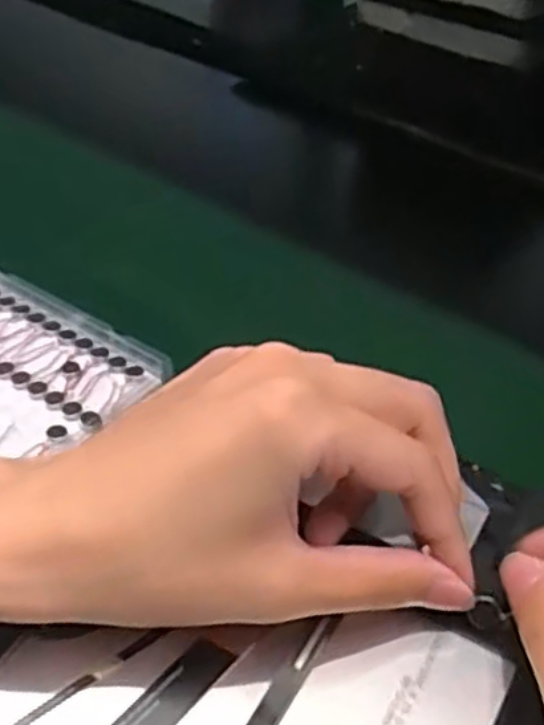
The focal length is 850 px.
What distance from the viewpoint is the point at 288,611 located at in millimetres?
237

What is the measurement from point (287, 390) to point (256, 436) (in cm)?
1.5

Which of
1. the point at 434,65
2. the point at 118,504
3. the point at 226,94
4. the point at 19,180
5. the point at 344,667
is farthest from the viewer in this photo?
the point at 226,94

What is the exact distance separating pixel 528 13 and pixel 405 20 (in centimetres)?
9.5

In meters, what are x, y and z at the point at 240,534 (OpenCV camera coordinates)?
(-0.008, 0.047, 0.229)

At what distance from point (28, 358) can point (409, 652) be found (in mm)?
256

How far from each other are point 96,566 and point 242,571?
39 mm

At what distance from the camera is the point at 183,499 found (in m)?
0.23

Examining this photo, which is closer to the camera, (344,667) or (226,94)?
(344,667)

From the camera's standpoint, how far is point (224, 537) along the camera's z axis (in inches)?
9.01

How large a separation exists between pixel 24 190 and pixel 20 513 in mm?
397

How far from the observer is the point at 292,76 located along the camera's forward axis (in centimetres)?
77.3

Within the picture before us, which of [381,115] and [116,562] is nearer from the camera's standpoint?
[116,562]

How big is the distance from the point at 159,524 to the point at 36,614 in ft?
0.15

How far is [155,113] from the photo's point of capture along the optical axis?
2.702 ft

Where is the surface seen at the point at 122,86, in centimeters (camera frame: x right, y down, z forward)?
(-14.5, -26.9, 84.5)

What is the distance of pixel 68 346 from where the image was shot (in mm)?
442

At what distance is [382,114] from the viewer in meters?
0.69

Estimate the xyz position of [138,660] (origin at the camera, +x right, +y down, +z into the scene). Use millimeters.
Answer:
(-39, 88, 252)

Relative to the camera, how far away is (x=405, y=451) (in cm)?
23.6

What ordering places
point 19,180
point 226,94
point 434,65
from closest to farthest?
1. point 19,180
2. point 434,65
3. point 226,94

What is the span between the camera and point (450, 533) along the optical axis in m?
0.24

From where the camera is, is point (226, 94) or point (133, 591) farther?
point (226, 94)
